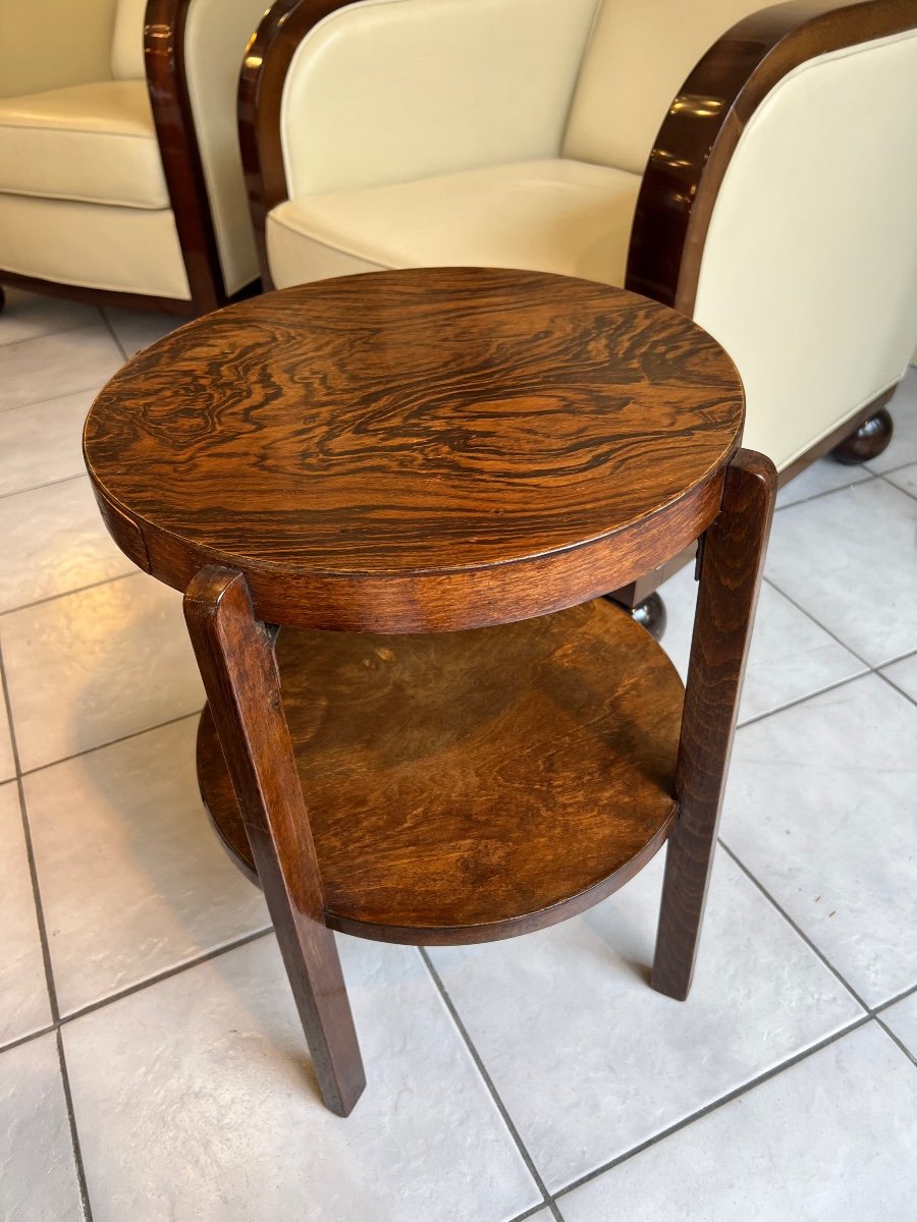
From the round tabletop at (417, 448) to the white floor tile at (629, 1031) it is 2.0 feet.
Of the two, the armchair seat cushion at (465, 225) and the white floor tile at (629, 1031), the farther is the armchair seat cushion.
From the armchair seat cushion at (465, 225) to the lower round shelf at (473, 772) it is 2.6 feet.
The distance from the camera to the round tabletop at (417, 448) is 3.7 feet.
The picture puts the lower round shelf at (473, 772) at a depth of 4.3 feet.
